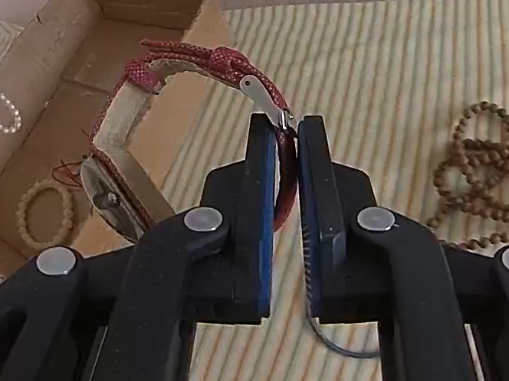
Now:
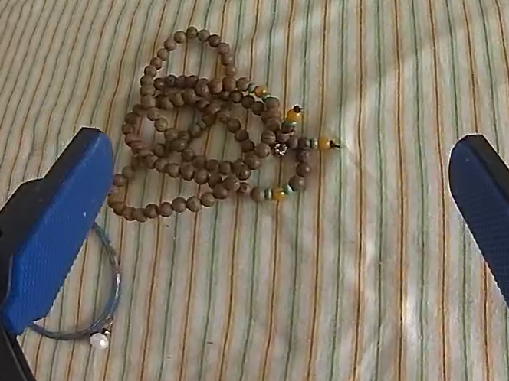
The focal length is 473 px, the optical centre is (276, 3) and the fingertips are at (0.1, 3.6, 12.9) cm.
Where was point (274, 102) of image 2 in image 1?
out of view
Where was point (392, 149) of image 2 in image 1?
out of view
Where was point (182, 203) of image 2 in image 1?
[499, 237]
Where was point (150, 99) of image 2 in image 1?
[463, 158]
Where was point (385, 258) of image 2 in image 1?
out of view
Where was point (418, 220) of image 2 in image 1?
out of view
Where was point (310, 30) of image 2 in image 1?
out of view
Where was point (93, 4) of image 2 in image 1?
[382, 73]
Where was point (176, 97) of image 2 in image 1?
[484, 157]
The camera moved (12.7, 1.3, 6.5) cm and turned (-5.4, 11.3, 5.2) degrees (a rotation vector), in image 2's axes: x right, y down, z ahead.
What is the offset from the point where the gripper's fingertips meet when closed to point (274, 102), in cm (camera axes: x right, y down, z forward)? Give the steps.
Same point in image 1: out of view, so can't triangulate
Estimated depth ≈ 21.5 cm
Right of the camera = (x − centre x) × depth / focal length = (274 − 276) × 21.5 / 473 = -0.1 cm
Down from the camera = (y − centre y) × depth / focal length = (102 − 3) × 21.5 / 473 = 4.5 cm
Offset = (right, down, depth) − fingertips = (-0.1, 4.5, 21.5) − (0.1, 3.6, 12.9) = (-0.2, 0.9, 8.6) cm
Would the fingertips close on that exact spot? no
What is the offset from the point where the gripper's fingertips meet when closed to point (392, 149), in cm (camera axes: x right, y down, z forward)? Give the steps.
Same point in image 1: out of view, so can't triangulate
Estimated depth ≈ 20.1 cm
Right of the camera ≈ 5.2 cm
Down from the camera ≈ 6.6 cm
Offset = (right, down, depth) − fingertips = (5.2, 6.6, 20.1) − (0.1, 3.6, 12.9) = (5.1, 3.0, 7.2) cm
Would the fingertips close on that exact spot? no
